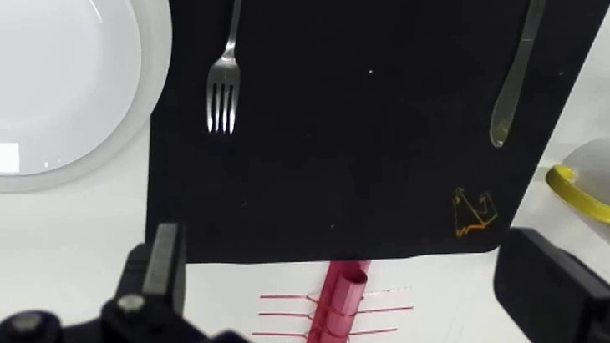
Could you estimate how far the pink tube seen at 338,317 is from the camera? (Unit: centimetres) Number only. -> 59.0
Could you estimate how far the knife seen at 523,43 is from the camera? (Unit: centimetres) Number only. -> 50.2
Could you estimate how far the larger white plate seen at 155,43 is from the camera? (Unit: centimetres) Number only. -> 38.7
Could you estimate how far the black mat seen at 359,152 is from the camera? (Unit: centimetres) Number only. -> 51.1
